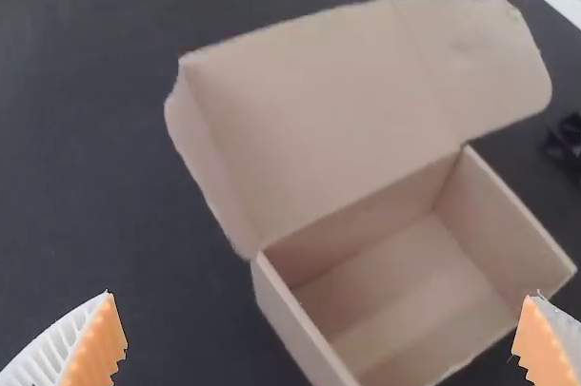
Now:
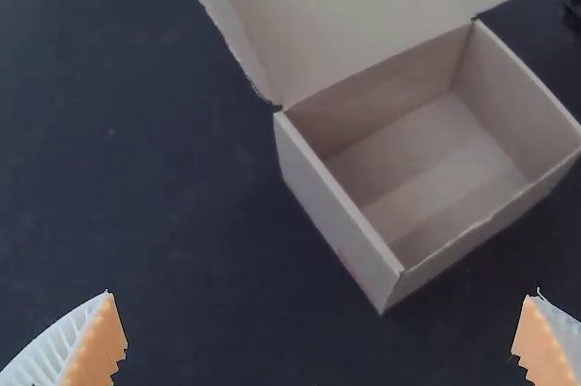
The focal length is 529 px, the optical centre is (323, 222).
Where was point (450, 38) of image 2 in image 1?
[435, 164]
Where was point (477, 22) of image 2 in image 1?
[466, 148]
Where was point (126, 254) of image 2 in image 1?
hidden
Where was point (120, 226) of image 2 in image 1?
hidden
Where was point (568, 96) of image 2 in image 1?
[551, 210]
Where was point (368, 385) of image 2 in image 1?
out of view
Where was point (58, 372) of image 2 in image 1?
on the gripper
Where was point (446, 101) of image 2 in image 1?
[426, 222]
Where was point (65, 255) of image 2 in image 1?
hidden
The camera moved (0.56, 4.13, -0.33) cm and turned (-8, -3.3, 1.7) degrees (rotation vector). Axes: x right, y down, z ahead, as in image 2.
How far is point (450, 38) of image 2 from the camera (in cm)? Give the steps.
Match in image 1: (435, 164)
Lens distortion: too large to triangulate
Depth ≈ 36.0 cm
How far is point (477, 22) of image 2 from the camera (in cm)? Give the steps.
Match in image 1: (466, 148)
Lens distortion: too large to triangulate
Depth ≈ 35.8 cm
